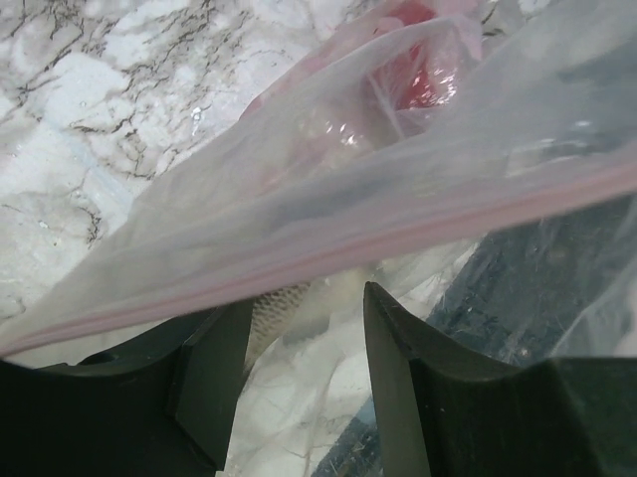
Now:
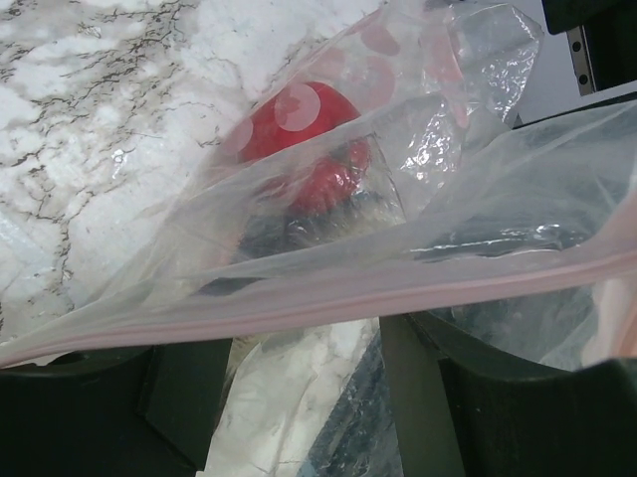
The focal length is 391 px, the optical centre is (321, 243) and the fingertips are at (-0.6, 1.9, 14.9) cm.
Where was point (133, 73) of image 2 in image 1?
[206, 28]
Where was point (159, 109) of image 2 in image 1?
[231, 63]
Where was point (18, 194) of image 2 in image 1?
[119, 156]
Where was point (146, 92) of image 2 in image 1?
[219, 47]
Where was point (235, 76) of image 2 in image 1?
[306, 14]
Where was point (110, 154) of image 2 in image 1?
[190, 113]
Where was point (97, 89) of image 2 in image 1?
[174, 51]
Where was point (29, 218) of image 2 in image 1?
[128, 176]
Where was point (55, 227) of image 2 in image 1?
[149, 183]
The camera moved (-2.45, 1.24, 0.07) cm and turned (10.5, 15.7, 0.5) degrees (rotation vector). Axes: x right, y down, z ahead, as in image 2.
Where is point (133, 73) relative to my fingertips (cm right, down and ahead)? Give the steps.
In image 1: (206, 28)
Lens distortion: small
Corrected for the turn = (206, 28) rotated by (-10.5, -15.7, -0.5) degrees = (90, 95)
Shift in x = 90 - 133 = -43 px
Pixels from centre = 90 - 321 = -231 px
Depth = (focal length * move right - pixels from centre * move ahead) / shift = (391 * (-2.45) - (-231) * 0.07) / (-43) = (-957.95 - (-16.17)) / (-43) = -941.78 / (-43) = 21.9 cm
Right of the camera ≈ -10.6 cm
Down from the camera ≈ -9.7 cm
Offset = (right, down, depth) - fingertips = (-10.6, -9.7, 21.9) - (-0.6, 1.9, 14.9) = (-10.0, -11.6, 7.0) cm
Would closing now pinch that exact spot? no
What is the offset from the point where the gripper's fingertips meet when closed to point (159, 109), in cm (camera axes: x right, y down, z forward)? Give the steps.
In image 1: (231, 63)
Lens distortion: small
Corrected for the turn = (231, 63) rotated by (-10.5, -15.7, -0.5) degrees = (117, 132)
Shift in x = 117 - 159 = -42 px
Pixels from centre = 117 - 321 = -204 px
Depth = (focal length * move right - pixels from centre * move ahead) / shift = (391 * (-2.45) - (-204) * 0.07) / (-42) = (-957.95 - (-14.28)) / (-42) = -943.67 / (-42) = 22.5 cm
Right of the camera = (x - centre x) * depth / focal length = (159 - 321) * 22.5 / 391 = -9.3 cm
Down from the camera = (y - centre y) * depth / focal length = (109 - 243) * 22.5 / 391 = -7.7 cm
Offset = (right, down, depth) - fingertips = (-9.3, -7.7, 22.5) - (-0.6, 1.9, 14.9) = (-8.7, -9.6, 7.6) cm
Would closing now pinch that exact spot? no
